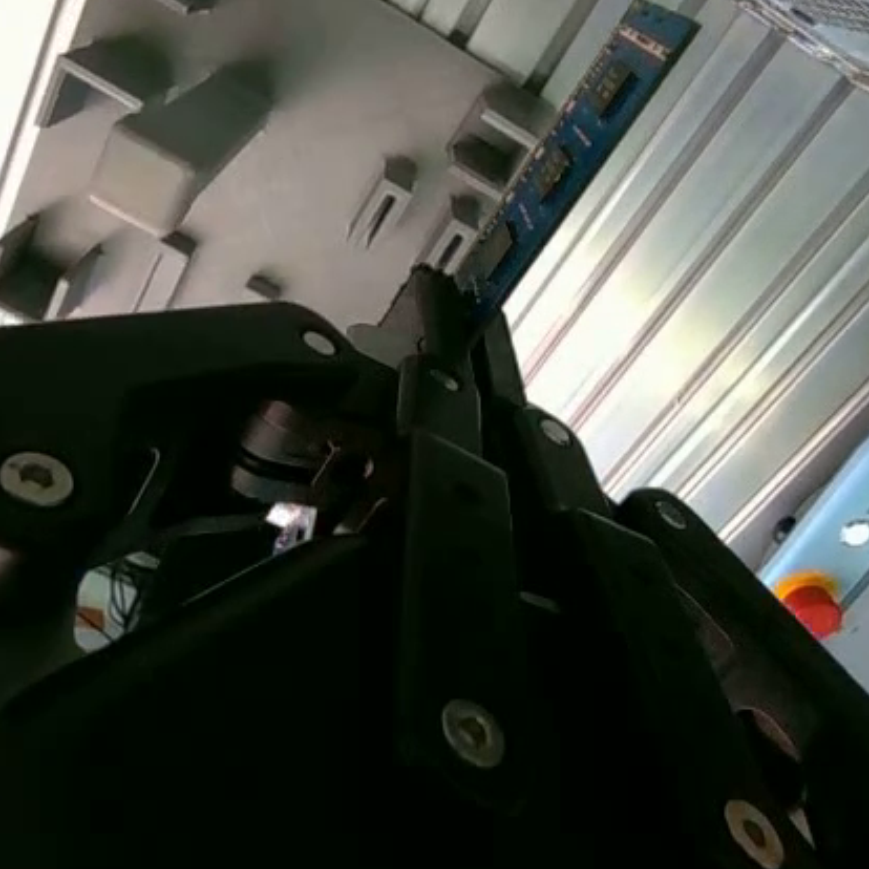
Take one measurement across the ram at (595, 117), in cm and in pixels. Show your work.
True size ≈ 5.9 cm
Edges: (471, 297), (669, 11)
Size in the image = √((669 - 471)² + (297 - 11)²) = 348 px
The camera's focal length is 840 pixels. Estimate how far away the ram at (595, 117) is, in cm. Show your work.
Distance = focal length × true size / size in the image = 840 × 5.9 / 348 = 14.2 cm
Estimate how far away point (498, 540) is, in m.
0.093
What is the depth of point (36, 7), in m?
0.365
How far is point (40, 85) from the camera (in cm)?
38.2
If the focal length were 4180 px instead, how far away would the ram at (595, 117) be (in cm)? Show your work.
Distance = focal length × true size / size in the image = 4180 × 5.9 / 348 = 70.9 cm
